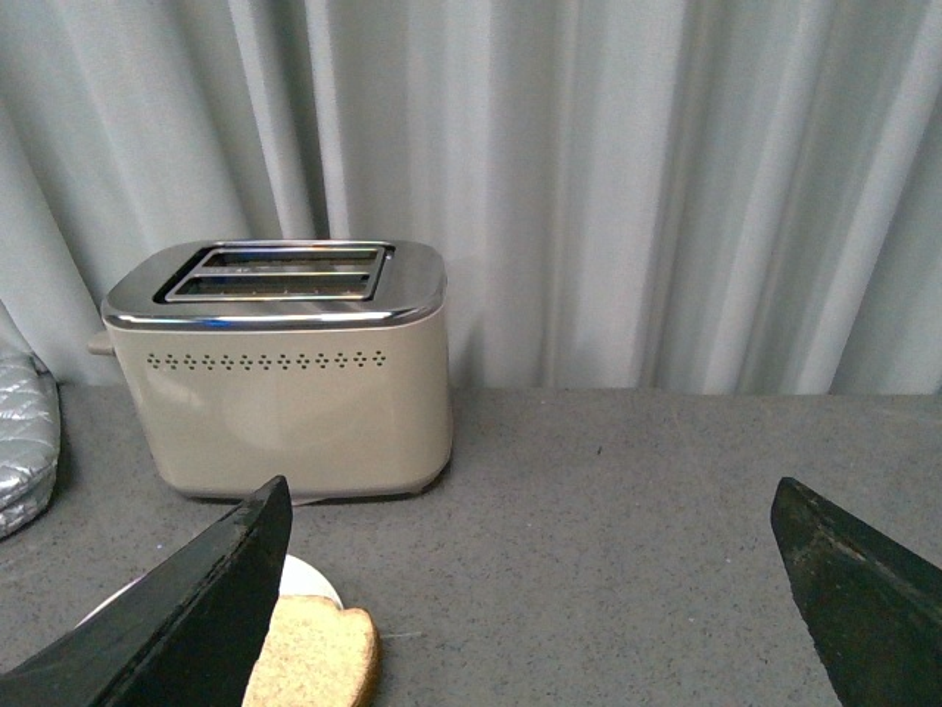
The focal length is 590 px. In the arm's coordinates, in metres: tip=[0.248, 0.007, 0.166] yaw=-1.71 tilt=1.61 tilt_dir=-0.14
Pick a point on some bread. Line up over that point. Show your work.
Bread: pixel (318, 659)
Where the gripper would land: below the image
Offset right in the image: about -0.106 m
Offset up in the image: about 0.144 m
Image right, in the arm's axes = (cos(yaw), sin(yaw)) = (cos(-1.71), sin(-1.71)) = (-0.139, -0.990)
Image up, in the arm's axes = (-sin(yaw), cos(yaw)) = (0.990, -0.139)
Move = offset right * image right + offset up * image up = -0.106 * (-0.139, -0.990) + 0.144 * (0.990, -0.139) = (0.157, 0.085) m
Target = tip + move = (0.248, 0.007) + (0.157, 0.085) = (0.405, 0.092) m
Distance to move = sqrt(0.157^2 + 0.085^2) = 0.179 m
Lined up already (within 0.02 m)? 0.179 >= 0.02, so no
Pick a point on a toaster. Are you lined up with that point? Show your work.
Toaster: pixel (275, 357)
Where the gripper would land: below the image
Offset right in the image: about -0.149 m
Offset up in the image: about 0.283 m
Image right, in the arm's axes = (cos(yaw), sin(yaw)) = (cos(-1.71), sin(-1.71)) = (-0.139, -0.990)
Image up, in the arm's axes = (-sin(yaw), cos(yaw)) = (0.990, -0.139)
Move = offset right * image right + offset up * image up = -0.149 * (-0.139, -0.990) + 0.283 * (0.990, -0.139) = (0.301, 0.108) m
Target = tip + move = (0.248, 0.007) + (0.301, 0.108) = (0.549, 0.115) m
Distance to move = sqrt(0.301^2 + 0.108^2) = 0.320 m
Lined up (within 0.02 m)? 0.320 >= 0.02, so no
